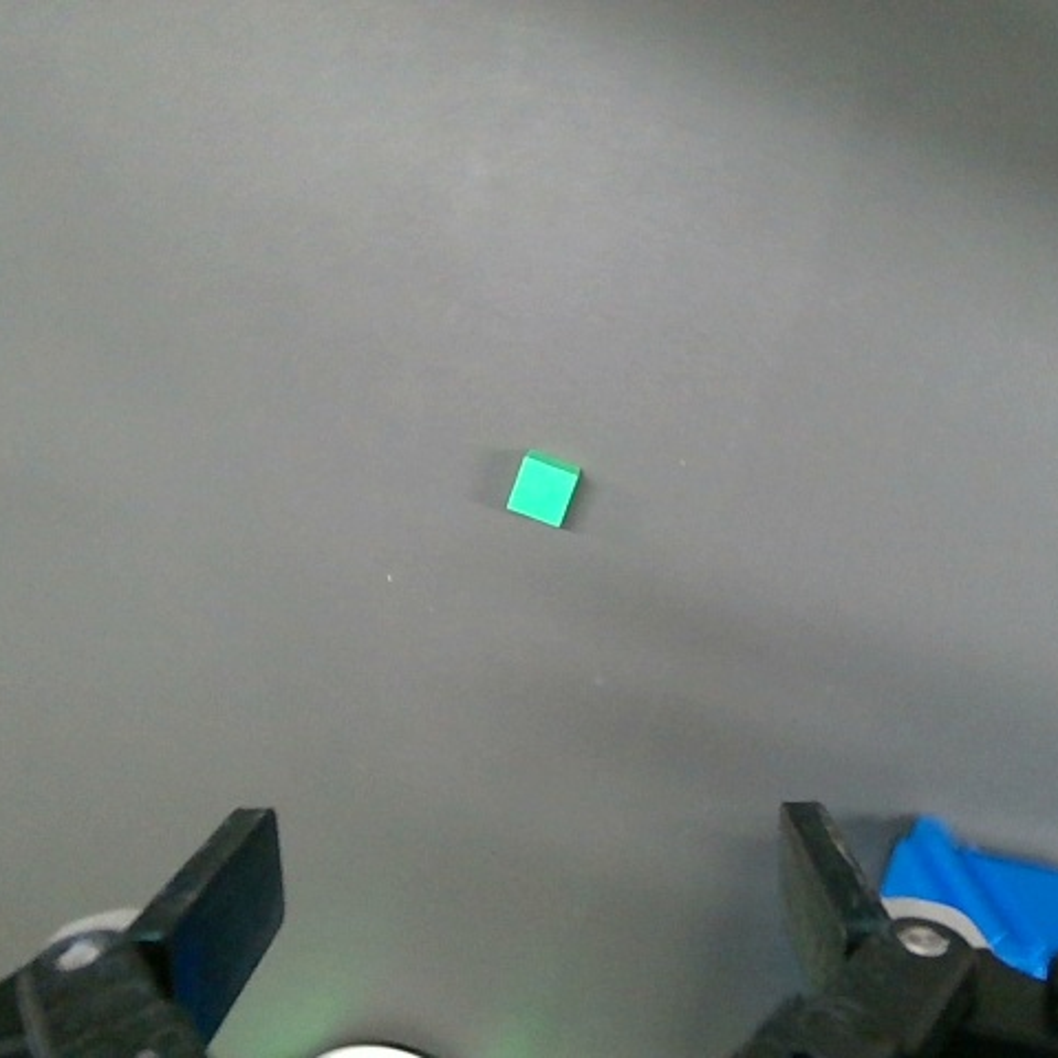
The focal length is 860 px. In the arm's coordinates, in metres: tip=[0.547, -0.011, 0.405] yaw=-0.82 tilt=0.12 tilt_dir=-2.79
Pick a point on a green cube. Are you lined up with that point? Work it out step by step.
Green cube: pixel (543, 490)
Where the gripper would land: (600, 510)
Offset right in the picture ≈ -0.034 m
Offset up in the picture ≈ 0.018 m
Picture right, in the arm's axes = (cos(yaw), sin(yaw)) = (cos(-0.82), sin(-0.82)) = (0.682, -0.731)
Picture up, in the arm's axes = (-sin(yaw), cos(yaw)) = (0.731, 0.682)
Move = offset right * picture right + offset up * picture up = -0.034 * (0.682, -0.731) + 0.018 * (0.731, 0.682) = (-0.010, 0.037) m
Goal = tip + move = (0.547, -0.011) + (-0.010, 0.037) = (0.537, 0.026) m
Distance to move = sqrt((-0.010)^2 + 0.037^2) = 0.038 m
Lined up (within 0.02 m)? 0.038 >= 0.02, so no
